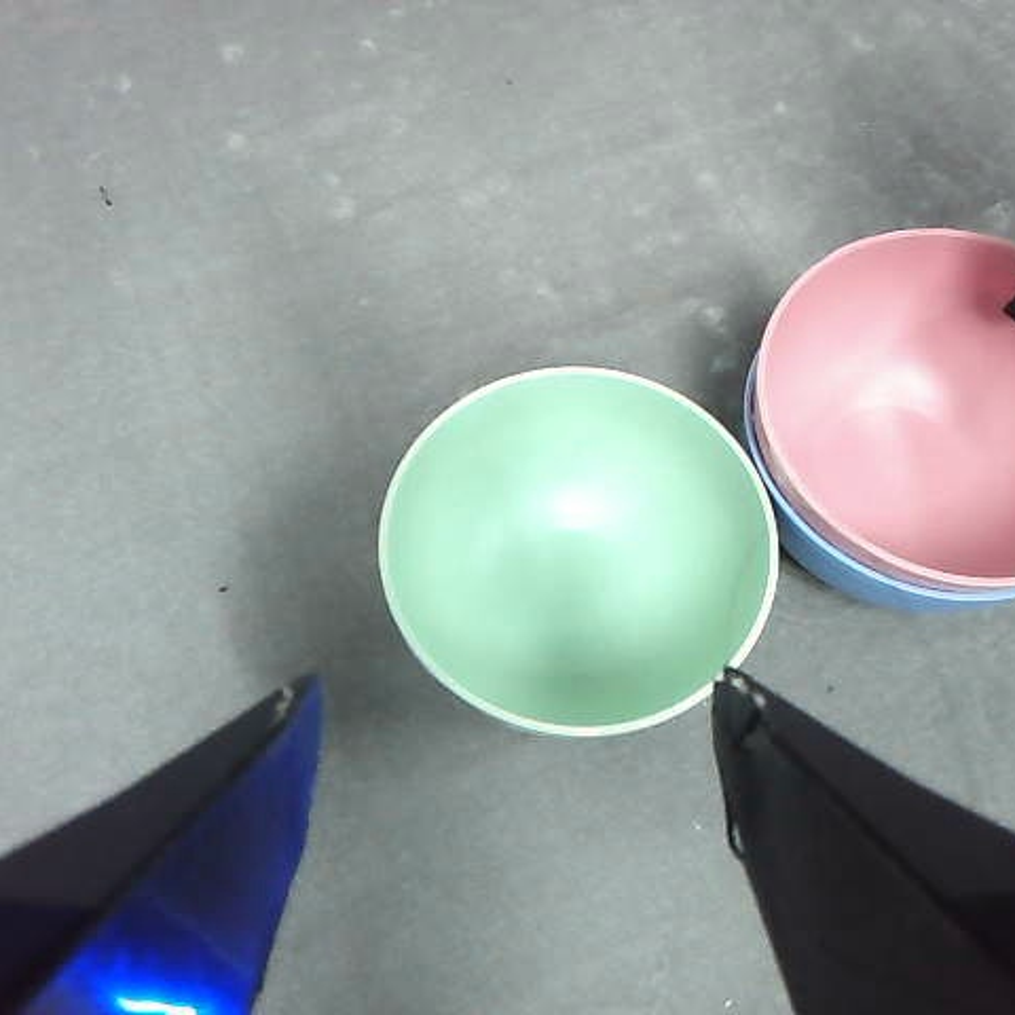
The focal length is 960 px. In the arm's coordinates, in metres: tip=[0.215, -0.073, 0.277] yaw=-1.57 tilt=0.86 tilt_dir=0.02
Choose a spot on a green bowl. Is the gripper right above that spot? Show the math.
Green bowl: pixel (580, 527)
Spot straight below the gripper: (543, 920)
Error right in the image ≈ 0.021 m
Error up in the image ≈ 0.162 m
Image right, in the arm's axes = (cos(yaw), sin(yaw)) = (cos(-1.57), sin(-1.57)) = (0.001, -1.000)
Image up, in the arm's axes = (-sin(yaw), cos(yaw)) = (1.000, 0.001)
Move = error right × image right + error up × image up = 0.021 × (0.001, -1.000) + 0.162 × (1.000, 0.001) = (0.162, -0.021) m
Target = tip + move = (0.215, -0.073) + (0.162, -0.021) = (0.377, -0.094) m
Length of the move = √(0.162² + (-0.021)²) = 0.163 m
Lined up (within 0.02 m)? 0.163 ≥ 0.02, so no
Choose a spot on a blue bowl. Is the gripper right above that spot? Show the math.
Blue bowl: pixel (815, 555)
Spot straight below the gripper: (543, 920)
Error right in the image ≈ 0.111 m
Error up in the image ≈ 0.125 m
Image right, in the arm's axes = (cos(yaw), sin(yaw)) = (cos(-1.57), sin(-1.57)) = (0.001, -1.000)
Image up, in the arm's axes = (-sin(yaw), cos(yaw)) = (1.000, 0.001)
Move = error right × image right + error up × image up = 0.111 × (0.001, -1.000) + 0.125 × (1.000, 0.001) = (0.125, -0.111) m
Target = tip + move = (0.215, -0.073) + (0.125, -0.111) = (0.340, -0.184) m
Length of the move = √(0.125² + (-0.111)²) = 0.167 m
Lined up (within 0.02 m)? 0.167 ≥ 0.02, so no
